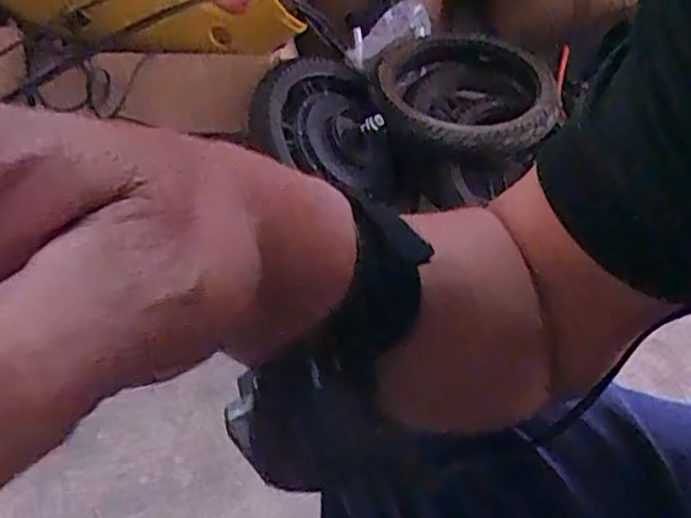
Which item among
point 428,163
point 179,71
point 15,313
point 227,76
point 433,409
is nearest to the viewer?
point 15,313

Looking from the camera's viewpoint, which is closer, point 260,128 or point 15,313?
point 15,313

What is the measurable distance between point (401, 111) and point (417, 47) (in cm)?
16.2

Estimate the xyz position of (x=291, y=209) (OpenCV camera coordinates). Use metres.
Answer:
(-0.015, -0.014, 0.198)

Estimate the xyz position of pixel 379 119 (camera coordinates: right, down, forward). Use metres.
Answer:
(0.062, -0.250, 1.280)

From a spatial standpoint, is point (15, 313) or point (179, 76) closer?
point (15, 313)

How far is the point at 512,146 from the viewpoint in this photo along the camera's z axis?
1261 mm

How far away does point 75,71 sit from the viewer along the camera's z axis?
3.696 ft

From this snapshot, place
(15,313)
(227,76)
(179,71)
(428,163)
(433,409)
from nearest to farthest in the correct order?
1. (15,313)
2. (433,409)
3. (179,71)
4. (227,76)
5. (428,163)

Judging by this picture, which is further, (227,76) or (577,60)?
(577,60)

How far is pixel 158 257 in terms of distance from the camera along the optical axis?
0.12m

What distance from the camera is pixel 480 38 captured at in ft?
4.75

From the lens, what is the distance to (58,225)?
0.12m

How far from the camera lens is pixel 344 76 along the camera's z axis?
1.37 m

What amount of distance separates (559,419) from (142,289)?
27.2 cm

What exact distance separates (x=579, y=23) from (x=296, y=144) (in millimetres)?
668

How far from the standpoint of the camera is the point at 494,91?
1421 millimetres

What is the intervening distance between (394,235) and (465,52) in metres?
1.28

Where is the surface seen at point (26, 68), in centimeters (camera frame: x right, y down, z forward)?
(-49.7, -29.8, 113.3)

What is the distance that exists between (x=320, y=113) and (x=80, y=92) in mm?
405

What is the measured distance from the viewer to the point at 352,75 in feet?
4.54

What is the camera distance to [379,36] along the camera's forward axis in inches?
56.66

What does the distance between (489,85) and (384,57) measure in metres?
0.22
